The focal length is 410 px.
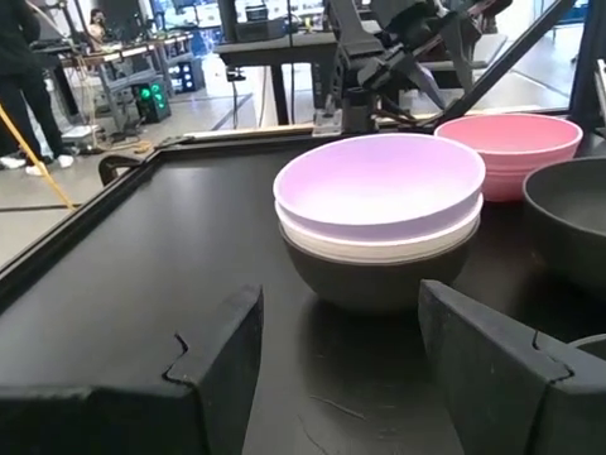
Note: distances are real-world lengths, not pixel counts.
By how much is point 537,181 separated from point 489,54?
77.5 cm

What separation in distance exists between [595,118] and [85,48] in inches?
168.88

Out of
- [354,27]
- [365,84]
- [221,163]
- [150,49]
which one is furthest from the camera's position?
[150,49]

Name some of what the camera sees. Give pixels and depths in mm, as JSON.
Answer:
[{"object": "lavender bowl", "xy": [385, 183], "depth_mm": 363}, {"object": "white bowl", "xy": [379, 244], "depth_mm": 242}]

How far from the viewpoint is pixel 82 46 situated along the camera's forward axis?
149.31 inches

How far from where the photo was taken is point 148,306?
37.6 centimetres

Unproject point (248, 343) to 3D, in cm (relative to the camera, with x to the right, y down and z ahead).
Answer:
(-1.2, 2.4, 8.6)

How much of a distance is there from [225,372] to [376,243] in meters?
0.182

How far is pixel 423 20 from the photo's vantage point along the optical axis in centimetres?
45.1

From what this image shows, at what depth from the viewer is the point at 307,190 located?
34.4cm

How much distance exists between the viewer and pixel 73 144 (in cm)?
390.0

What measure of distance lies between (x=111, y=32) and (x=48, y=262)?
13.887 ft

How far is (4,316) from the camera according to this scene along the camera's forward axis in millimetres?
390

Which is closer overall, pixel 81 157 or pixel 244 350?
pixel 244 350

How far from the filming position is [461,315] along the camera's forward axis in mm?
83

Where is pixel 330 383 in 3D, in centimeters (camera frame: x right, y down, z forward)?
(1.9, 10.6, 27.6)

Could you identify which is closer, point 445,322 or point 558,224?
point 445,322

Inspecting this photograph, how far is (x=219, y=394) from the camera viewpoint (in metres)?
0.068
